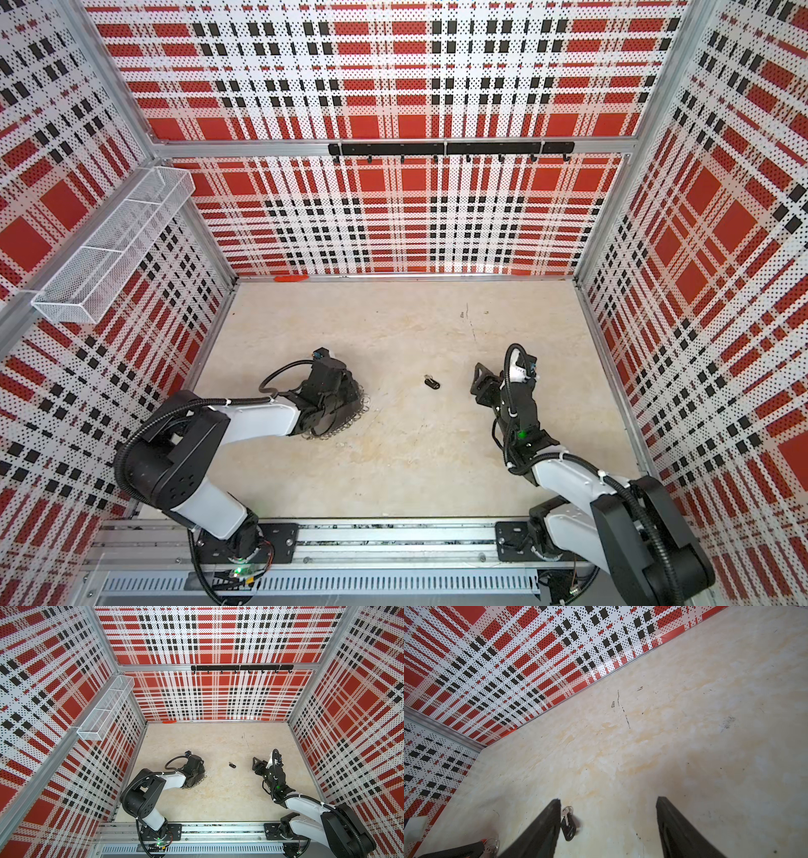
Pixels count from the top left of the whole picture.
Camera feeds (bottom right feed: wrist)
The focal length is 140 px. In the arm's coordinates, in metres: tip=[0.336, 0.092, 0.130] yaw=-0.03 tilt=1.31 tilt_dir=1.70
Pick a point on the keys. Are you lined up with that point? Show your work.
Keys: at (567, 824)
Spot straight below the gripper: (657, 841)
Offset right in the picture ~ -0.133 m
Offset up in the picture ~ 0.031 m
Picture right, in the arm's axes = (cos(yaw), sin(yaw)) = (cos(-0.03), sin(-0.03)) = (1.000, -0.030)
Picture up, in the arm's axes = (-sin(yaw), cos(yaw)) = (0.030, 1.000)
Move = offset right * picture right + offset up * picture up = -0.133 * (1.000, -0.030) + 0.031 * (0.030, 1.000) = (-0.132, 0.035) m
New position = tip + move = (0.336, 0.092) + (-0.132, 0.035) = (0.204, 0.127) m
Length of the move = sqrt((-0.132)**2 + 0.035**2) = 0.137 m
Lined up (within 0.02 m)? 0.137 >= 0.02, so no
